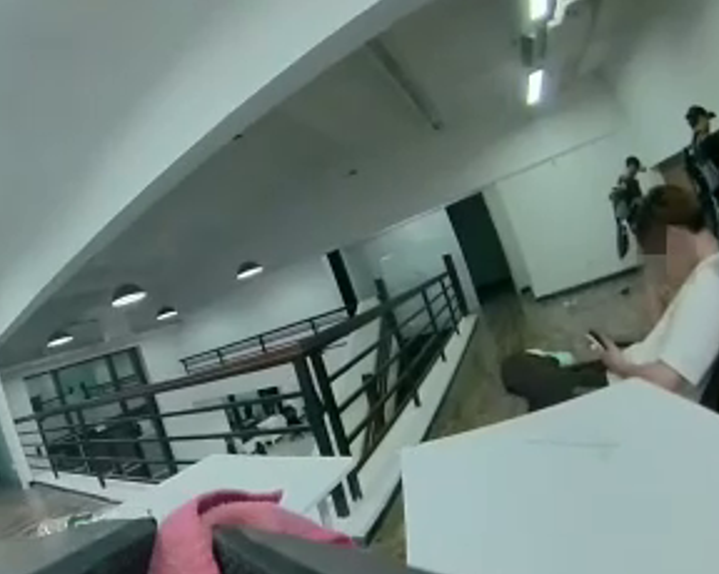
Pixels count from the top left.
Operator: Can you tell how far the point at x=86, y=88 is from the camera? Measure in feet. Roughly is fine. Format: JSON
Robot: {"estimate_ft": 6}
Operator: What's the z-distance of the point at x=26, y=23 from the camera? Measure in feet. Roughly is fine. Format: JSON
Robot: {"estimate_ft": 5}
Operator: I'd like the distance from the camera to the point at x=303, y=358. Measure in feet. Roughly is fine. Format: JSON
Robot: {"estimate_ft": 6}
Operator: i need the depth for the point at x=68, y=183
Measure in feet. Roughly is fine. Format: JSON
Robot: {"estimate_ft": 7}
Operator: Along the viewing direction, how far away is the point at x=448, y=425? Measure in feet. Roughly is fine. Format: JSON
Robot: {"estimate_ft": 9}
